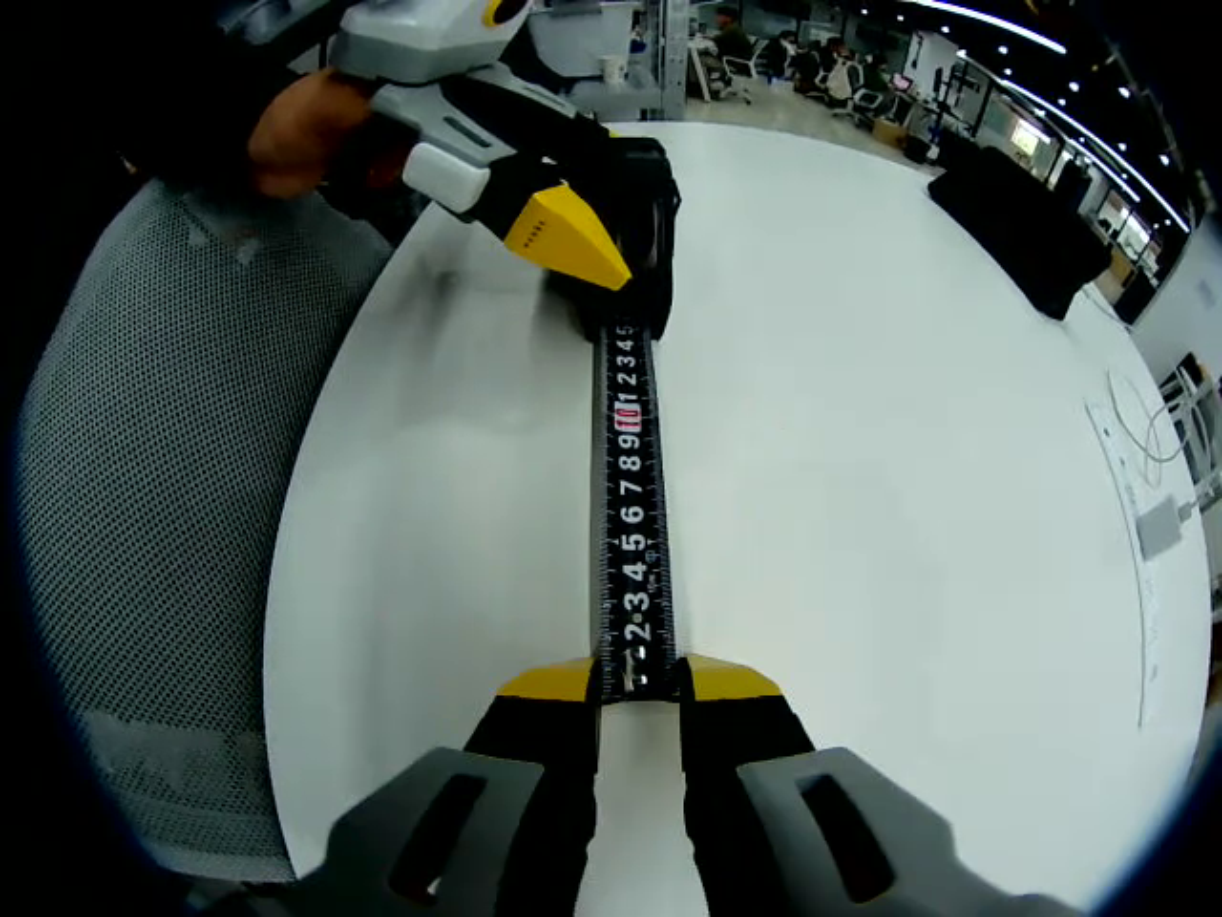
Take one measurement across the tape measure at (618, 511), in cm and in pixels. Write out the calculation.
Real size ~ 2.4 cm
Opposite edges: (593, 513), (666, 508)
Size in the image = sqrt((666 - 593)**2 + (513 - 508)**2) = 73 px
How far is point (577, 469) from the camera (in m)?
0.157
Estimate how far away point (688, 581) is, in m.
0.136
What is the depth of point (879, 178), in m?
0.319
